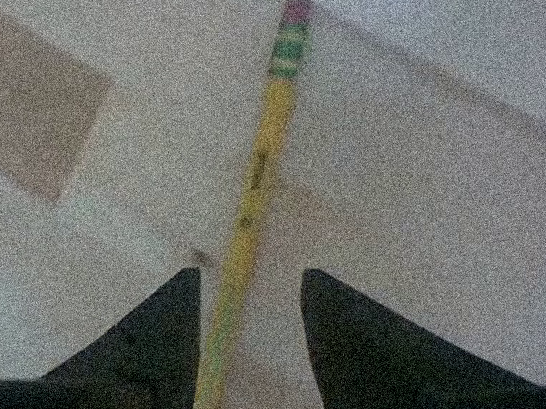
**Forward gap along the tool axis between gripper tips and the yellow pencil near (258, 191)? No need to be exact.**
Approx. 3 centimeters.

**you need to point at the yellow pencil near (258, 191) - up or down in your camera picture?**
Up.

